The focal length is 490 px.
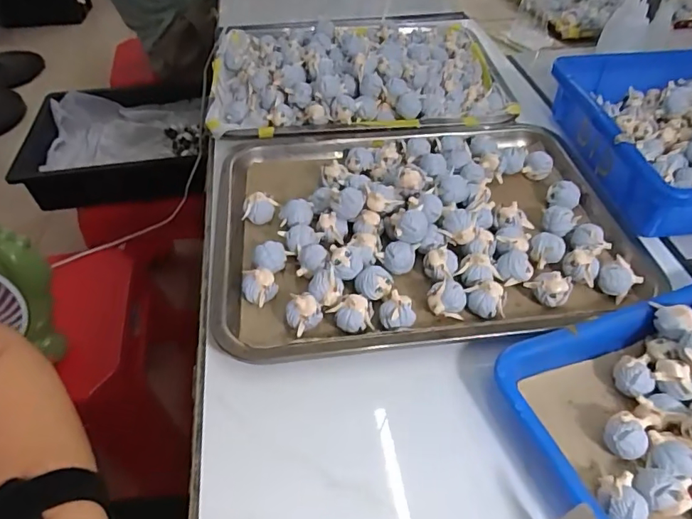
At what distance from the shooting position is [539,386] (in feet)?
1.04

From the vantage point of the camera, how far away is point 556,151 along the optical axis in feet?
1.57

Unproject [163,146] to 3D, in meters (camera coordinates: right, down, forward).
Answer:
(-0.389, -0.240, 1.038)

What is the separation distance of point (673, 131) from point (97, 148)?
1013 mm

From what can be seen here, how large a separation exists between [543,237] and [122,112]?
1.05m

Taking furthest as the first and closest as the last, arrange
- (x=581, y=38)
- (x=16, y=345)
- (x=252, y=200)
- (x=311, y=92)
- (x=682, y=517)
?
(x=581, y=38) > (x=311, y=92) > (x=252, y=200) > (x=16, y=345) > (x=682, y=517)

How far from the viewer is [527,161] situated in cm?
46.3

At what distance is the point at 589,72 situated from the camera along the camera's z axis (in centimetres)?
52.0

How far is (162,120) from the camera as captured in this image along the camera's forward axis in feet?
3.58

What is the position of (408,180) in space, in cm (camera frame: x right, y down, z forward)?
(5.3, -6.7, 40.9)

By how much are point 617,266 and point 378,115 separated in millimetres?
280

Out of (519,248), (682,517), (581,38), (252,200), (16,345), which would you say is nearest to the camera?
(682,517)

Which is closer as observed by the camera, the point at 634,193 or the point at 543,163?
the point at 634,193

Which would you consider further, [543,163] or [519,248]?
[543,163]

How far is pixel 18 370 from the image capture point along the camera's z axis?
0.29m

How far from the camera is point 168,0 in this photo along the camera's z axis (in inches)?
52.35

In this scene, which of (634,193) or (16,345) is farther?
(634,193)

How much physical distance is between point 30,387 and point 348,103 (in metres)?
0.38

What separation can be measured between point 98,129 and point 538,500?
112.0cm

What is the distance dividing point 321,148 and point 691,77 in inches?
16.06

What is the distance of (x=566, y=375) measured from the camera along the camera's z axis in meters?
0.33

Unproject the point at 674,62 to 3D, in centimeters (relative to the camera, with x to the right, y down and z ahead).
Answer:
(35.2, -21.1, 52.1)

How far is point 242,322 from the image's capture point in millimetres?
367
